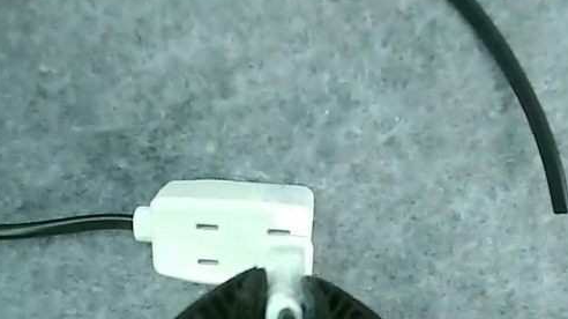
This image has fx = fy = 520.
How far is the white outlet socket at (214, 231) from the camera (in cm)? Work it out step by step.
Physical size ≈ 5.6 cm
Endpoints: (133, 231), (312, 231)
Size in pixels = 312 - 133 = 179 px
Distance from the camera = focal length × physical size / size in pixels = 520 × 5.6 / 179 = 16.3 cm
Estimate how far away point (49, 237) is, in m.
0.176
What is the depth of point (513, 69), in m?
0.144
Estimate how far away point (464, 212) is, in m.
0.166
